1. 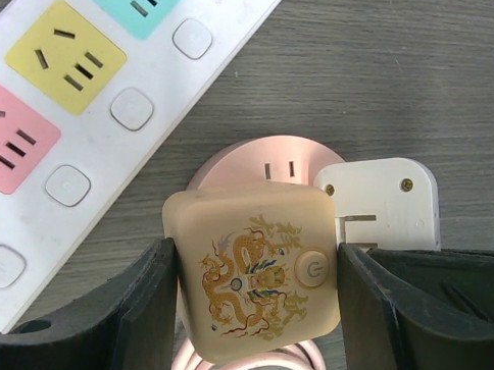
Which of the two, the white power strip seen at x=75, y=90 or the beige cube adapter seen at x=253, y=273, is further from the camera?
The white power strip
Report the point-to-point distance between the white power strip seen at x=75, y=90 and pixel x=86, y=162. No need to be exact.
Approx. 3 cm
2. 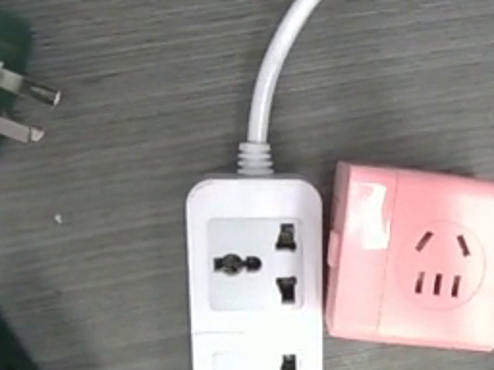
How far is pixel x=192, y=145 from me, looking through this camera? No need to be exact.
Approx. 31 cm
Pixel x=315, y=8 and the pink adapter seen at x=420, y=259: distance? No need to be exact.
Approx. 11 cm
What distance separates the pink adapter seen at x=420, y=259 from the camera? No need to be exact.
Approx. 25 cm
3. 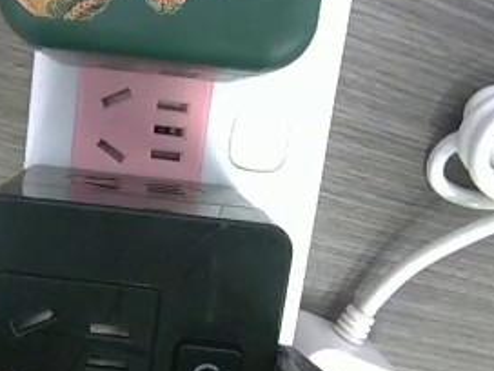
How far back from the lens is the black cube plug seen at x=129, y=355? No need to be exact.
Approx. 13 cm
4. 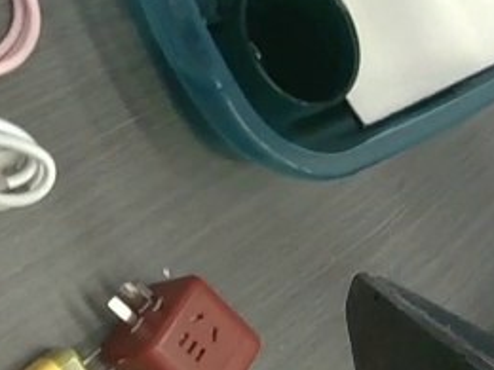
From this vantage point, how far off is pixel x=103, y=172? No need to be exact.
Approx. 44 cm
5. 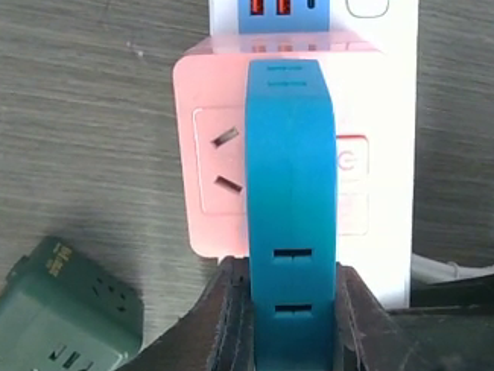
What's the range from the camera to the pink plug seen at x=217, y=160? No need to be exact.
Approx. 18 cm
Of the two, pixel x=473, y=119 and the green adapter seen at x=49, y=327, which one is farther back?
Pixel x=473, y=119
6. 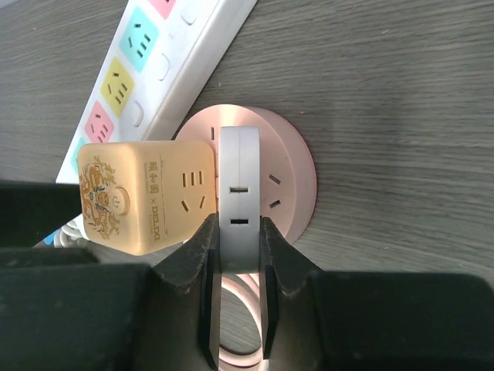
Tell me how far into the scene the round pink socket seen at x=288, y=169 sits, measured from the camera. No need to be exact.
Approx. 16 cm
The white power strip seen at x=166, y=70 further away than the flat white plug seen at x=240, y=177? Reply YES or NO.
YES
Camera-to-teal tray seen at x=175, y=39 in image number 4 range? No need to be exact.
Approx. 40 cm
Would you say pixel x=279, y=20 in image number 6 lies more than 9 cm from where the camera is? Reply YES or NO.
YES
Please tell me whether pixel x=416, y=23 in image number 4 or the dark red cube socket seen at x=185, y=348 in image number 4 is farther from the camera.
Pixel x=416, y=23 in image number 4
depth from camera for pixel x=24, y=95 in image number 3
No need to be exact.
Approx. 23 cm
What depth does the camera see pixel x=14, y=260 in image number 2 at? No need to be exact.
Approx. 31 cm
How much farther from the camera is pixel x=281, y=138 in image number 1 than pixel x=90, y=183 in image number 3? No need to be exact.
5 cm
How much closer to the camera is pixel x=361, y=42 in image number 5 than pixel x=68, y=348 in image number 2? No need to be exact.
13 cm
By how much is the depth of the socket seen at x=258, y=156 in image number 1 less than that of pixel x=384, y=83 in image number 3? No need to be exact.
8 cm
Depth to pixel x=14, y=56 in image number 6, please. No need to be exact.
Approx. 40 cm
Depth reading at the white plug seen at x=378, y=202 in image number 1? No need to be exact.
Approx. 18 cm
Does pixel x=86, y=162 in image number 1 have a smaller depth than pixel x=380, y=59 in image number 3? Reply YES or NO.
YES
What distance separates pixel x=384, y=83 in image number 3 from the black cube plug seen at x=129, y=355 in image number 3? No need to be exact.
Approx. 18 cm
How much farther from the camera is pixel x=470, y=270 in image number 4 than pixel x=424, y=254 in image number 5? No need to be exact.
30 cm
